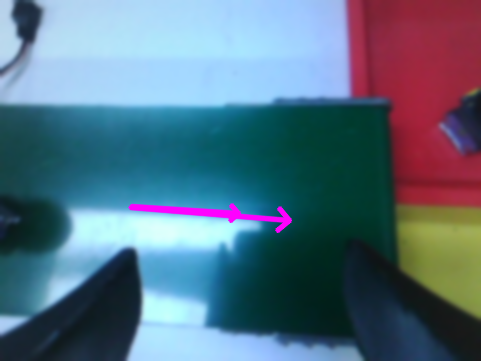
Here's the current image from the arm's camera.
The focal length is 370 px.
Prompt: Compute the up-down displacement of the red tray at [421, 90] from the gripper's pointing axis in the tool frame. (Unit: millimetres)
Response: Up 24 mm.

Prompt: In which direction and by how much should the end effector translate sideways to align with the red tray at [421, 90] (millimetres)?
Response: Right 150 mm.

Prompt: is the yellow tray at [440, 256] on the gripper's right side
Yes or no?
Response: Yes.

